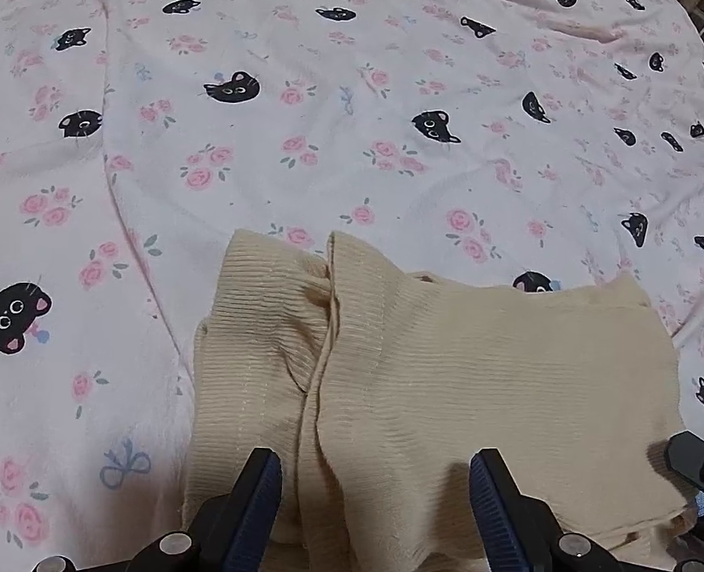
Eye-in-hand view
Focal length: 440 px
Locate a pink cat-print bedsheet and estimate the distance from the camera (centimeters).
(225, 79), 23.7 cm
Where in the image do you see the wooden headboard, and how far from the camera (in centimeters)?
I don't see any wooden headboard in this image.
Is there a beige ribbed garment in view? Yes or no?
Yes
